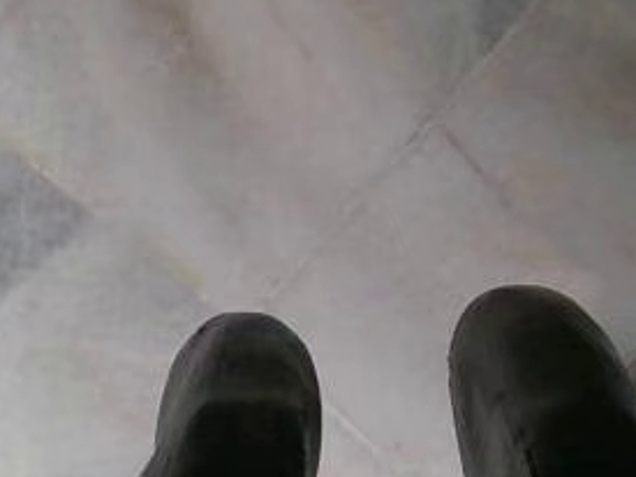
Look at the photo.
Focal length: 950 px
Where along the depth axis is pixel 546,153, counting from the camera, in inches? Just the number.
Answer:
25.2
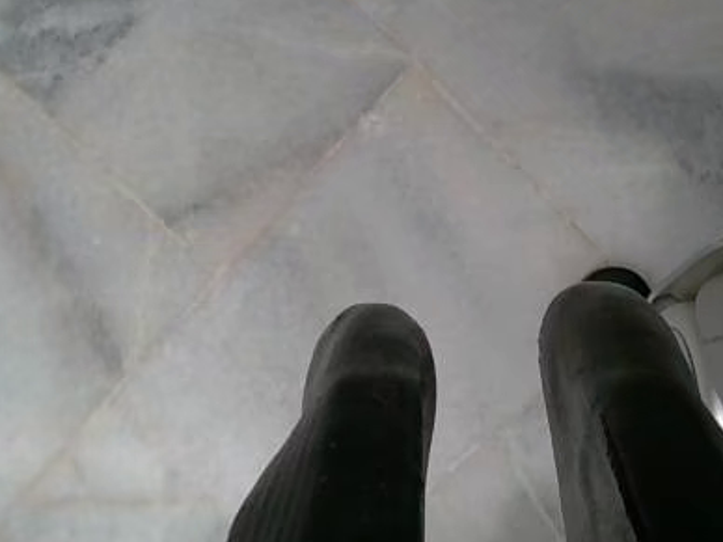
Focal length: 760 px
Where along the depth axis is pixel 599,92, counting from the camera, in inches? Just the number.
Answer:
24.4
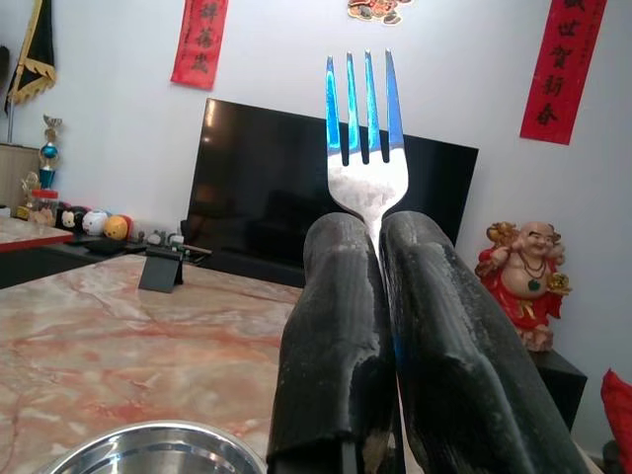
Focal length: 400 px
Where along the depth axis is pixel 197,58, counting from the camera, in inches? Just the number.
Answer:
62.4
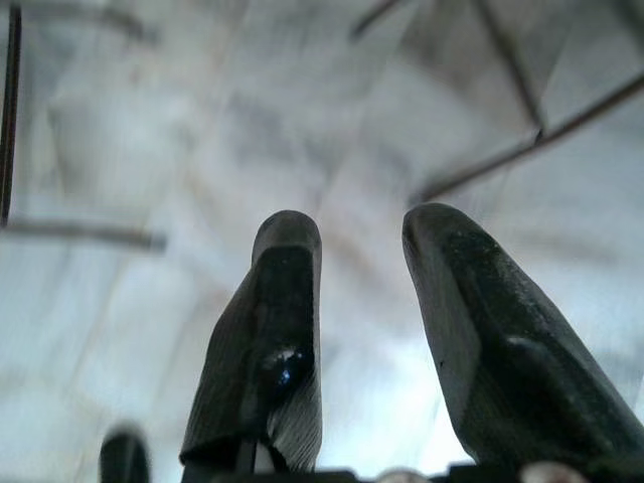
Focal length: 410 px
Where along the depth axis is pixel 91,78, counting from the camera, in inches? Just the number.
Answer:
34.5
